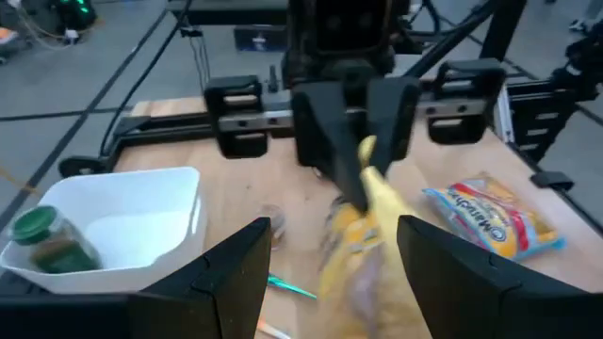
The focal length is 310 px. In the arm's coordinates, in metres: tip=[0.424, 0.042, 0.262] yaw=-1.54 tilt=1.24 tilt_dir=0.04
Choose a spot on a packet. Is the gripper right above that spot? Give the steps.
Packet: at (353, 254)
Going straight down, the gripper lands at: (331, 291)
Offset right in the picture ≈ 0.010 m
Offset up in the picture ≈ 0.009 m
Picture right, in the arm's axes = (cos(yaw), sin(yaw)) = (cos(-1.54), sin(-1.54)) = (0.031, -1.000)
Picture up, in the arm's axes = (-sin(yaw), cos(yaw)) = (1.000, 0.031)
Move = offset right × picture right + offset up × picture up = 0.010 × (0.031, -1.000) + 0.009 × (1.000, 0.031) = (0.009, -0.010) m
Goal = tip + move = (0.424, 0.042) + (0.009, -0.010) = (0.433, 0.032) m
Distance to move = √(0.009² + (-0.010)²) = 0.013 m
Lined up (within 0.02 m)? 0.013 < 0.02, so yes
